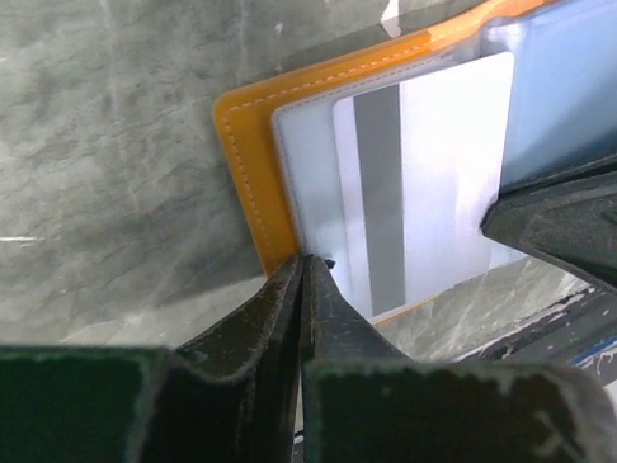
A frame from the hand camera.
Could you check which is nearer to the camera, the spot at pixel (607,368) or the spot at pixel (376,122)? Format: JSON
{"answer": "spot at pixel (376,122)"}
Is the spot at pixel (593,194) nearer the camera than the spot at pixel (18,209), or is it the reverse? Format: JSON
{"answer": "spot at pixel (18,209)"}
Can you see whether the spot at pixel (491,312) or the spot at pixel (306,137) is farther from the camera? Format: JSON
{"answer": "spot at pixel (491,312)"}
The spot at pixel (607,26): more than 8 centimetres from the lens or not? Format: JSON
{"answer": true}
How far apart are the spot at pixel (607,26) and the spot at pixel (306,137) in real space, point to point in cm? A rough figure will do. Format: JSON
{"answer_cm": 10}
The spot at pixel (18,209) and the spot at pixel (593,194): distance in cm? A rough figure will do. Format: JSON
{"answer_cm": 15}
